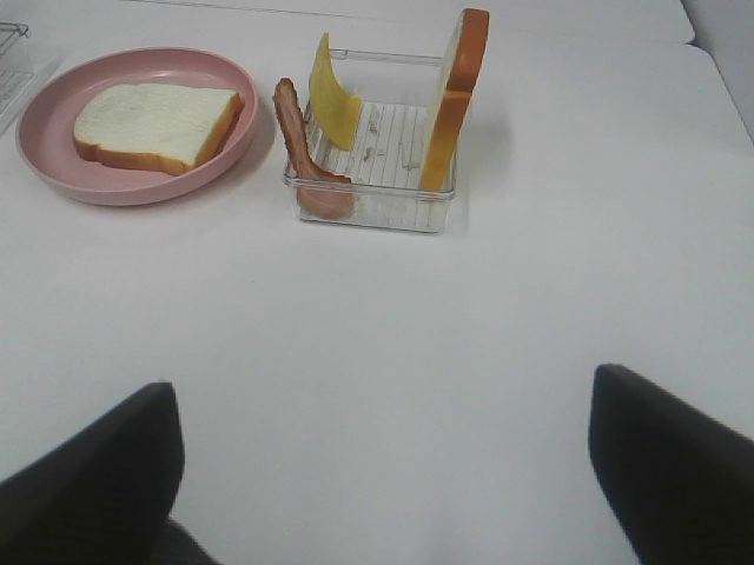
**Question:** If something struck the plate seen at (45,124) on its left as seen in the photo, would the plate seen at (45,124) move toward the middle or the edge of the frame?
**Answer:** the middle

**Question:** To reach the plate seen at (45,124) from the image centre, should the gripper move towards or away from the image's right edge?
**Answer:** away from

